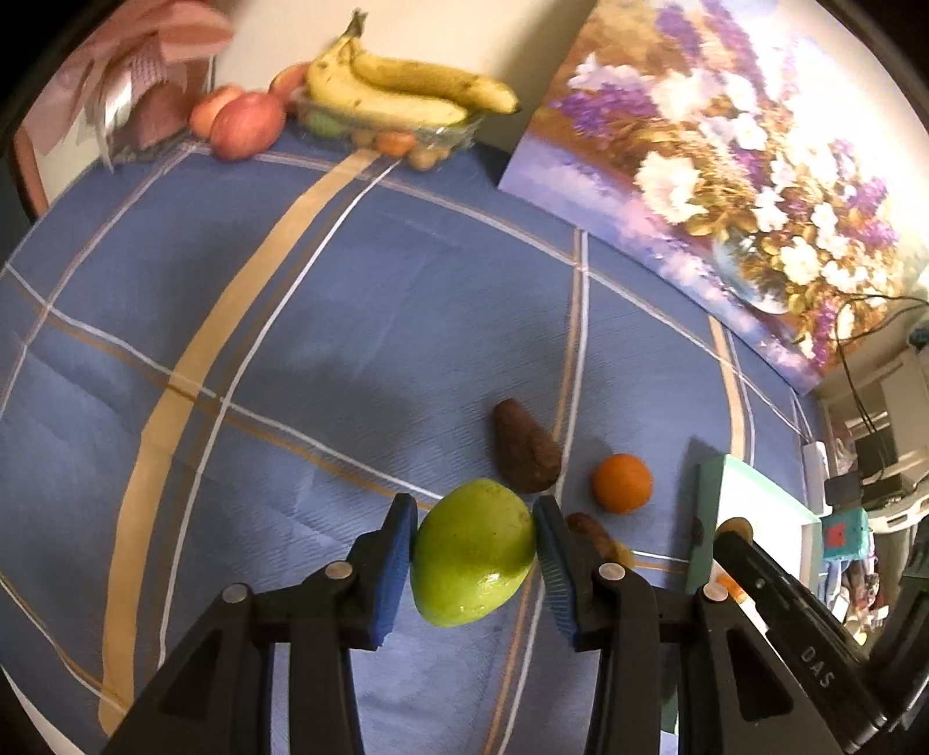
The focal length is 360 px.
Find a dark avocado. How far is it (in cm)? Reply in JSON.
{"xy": [526, 448], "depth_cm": 18.7}
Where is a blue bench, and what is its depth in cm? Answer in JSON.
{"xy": [291, 349], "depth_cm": 18.7}
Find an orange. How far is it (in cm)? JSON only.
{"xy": [622, 484], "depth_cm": 19.7}
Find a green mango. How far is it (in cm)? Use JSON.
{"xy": [474, 559], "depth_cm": 9.3}
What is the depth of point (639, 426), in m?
0.249
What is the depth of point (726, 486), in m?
0.263
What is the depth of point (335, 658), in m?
0.048
